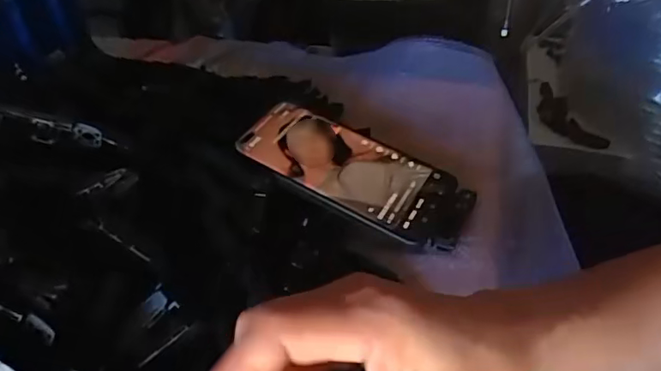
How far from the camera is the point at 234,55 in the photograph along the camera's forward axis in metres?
0.62

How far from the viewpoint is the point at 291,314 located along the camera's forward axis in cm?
18.6

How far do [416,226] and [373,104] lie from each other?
0.17 m

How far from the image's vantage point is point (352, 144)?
1.404 ft

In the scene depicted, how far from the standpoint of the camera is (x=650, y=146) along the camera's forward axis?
79.0cm

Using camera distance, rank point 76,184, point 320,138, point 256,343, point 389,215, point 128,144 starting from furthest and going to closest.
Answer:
point 320,138 → point 389,215 → point 128,144 → point 76,184 → point 256,343

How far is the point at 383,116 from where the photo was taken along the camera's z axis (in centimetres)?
49.2

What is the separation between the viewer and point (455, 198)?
15.90 inches

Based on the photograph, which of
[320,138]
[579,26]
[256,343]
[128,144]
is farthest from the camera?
[579,26]

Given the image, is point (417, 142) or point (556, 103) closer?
point (417, 142)

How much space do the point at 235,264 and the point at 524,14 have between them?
1024 mm

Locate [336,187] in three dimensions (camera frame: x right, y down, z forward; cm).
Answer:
(0.5, 0.1, 39.6)

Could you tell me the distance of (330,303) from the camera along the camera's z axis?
0.19 meters

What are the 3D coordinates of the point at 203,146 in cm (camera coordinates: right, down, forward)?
(-9.0, -2.8, 39.0)

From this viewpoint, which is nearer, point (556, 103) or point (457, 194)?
point (457, 194)

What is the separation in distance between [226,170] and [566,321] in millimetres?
243

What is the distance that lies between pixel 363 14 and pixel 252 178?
2.850 ft

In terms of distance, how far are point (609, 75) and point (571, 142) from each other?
0.14 metres

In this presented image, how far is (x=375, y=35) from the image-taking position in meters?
1.18

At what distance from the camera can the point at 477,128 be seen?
48.5cm

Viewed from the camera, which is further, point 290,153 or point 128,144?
point 290,153

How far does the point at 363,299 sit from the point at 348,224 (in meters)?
0.19

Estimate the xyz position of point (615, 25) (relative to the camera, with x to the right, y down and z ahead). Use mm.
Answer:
(414, -233, 767)
